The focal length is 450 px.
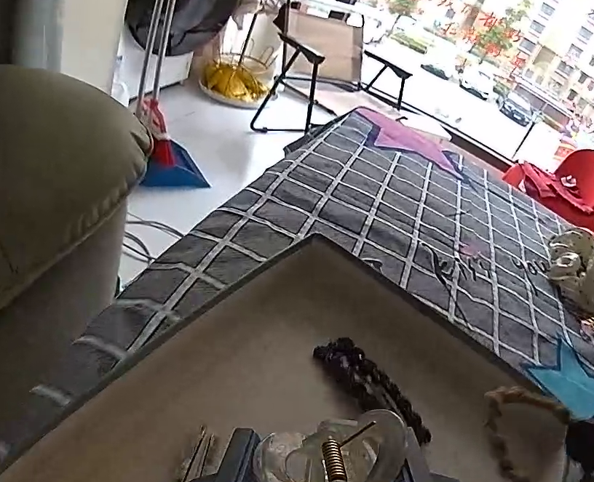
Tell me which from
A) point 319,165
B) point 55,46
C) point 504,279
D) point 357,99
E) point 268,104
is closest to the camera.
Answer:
point 504,279

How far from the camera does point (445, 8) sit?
1.907 metres

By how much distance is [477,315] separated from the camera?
1.098 feet

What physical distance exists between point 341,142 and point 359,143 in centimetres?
2.8

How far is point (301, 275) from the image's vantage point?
0.277m

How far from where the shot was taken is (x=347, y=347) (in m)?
0.253

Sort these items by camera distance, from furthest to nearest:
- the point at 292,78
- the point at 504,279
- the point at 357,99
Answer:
the point at 357,99 > the point at 292,78 > the point at 504,279

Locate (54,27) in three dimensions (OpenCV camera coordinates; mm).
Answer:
(-457, -426, 698)

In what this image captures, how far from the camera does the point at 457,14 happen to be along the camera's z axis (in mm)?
1902

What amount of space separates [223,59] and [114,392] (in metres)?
2.155

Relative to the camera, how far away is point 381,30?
2.072m

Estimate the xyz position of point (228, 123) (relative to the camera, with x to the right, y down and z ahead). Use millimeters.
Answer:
(-280, -490, 1806)

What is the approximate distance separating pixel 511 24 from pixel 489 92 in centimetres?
38.6

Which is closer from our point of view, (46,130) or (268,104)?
(46,130)

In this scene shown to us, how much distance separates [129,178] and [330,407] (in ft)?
1.268

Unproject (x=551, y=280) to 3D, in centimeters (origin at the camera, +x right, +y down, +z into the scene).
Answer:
(27.6, 3.3, 43.4)

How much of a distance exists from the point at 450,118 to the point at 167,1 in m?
1.589

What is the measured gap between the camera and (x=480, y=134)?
2163 millimetres

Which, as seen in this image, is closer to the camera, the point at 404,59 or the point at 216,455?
the point at 216,455

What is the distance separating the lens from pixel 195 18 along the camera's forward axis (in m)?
1.641

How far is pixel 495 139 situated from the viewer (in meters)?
2.146

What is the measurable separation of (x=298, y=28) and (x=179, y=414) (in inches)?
65.01

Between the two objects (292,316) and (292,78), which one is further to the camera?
(292,78)
